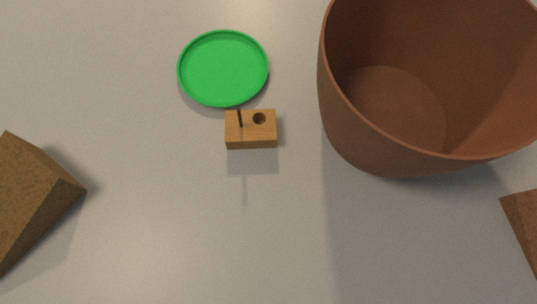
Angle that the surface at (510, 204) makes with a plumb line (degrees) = 0
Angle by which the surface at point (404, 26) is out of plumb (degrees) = 11
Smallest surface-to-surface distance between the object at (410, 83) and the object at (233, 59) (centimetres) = 8.6
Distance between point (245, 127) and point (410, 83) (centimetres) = 26.5
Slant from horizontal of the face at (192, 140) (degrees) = 0
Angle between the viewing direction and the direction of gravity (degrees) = 20
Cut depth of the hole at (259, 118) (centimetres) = 2.4
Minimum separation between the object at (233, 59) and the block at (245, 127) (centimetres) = 1.5
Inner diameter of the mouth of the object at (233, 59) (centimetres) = 13.3
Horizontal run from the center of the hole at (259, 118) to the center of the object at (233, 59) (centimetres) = 11.3
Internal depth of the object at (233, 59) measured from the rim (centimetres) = 0.8
